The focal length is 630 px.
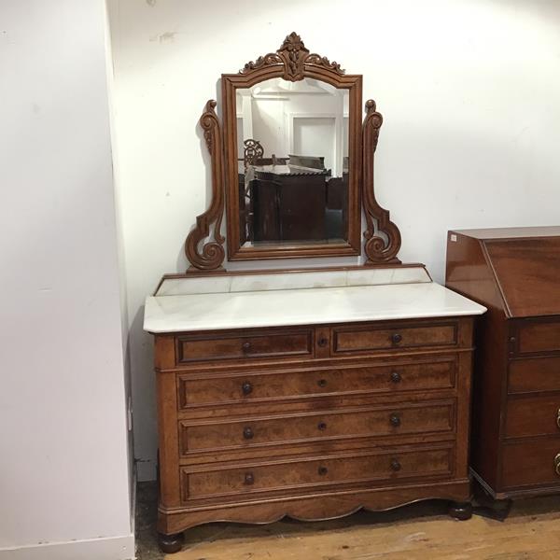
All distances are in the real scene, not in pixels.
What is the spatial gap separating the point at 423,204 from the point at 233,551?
1.62 m

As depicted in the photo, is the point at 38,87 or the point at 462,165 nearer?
the point at 38,87

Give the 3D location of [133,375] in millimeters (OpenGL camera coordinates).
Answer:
(-618, -405, -2678)

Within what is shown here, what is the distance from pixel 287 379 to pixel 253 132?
999 millimetres

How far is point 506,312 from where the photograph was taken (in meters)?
2.23

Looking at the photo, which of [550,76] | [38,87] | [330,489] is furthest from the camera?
[550,76]

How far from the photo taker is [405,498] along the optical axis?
93.7 inches

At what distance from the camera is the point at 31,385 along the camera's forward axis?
2055mm

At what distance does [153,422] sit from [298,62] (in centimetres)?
162

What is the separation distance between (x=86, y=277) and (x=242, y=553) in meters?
1.12

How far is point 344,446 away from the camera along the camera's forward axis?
7.57ft

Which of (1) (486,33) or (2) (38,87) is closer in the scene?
(2) (38,87)

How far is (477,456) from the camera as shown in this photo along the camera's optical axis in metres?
2.46

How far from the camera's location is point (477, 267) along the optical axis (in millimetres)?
2443

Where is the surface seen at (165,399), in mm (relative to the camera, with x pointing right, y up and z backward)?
(-390, -409, -2158)

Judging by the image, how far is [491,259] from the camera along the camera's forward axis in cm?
237

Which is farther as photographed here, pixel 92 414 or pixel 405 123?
pixel 405 123

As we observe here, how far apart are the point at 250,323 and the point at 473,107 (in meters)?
1.43

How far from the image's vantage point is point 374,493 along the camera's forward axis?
2.35 m

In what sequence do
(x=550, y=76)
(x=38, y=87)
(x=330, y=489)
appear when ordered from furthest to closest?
(x=550, y=76), (x=330, y=489), (x=38, y=87)

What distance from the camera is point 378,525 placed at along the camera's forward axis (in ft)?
7.90

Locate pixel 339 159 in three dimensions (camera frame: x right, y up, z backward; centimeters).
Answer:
(25, 50, -263)

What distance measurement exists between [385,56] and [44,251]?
158 cm
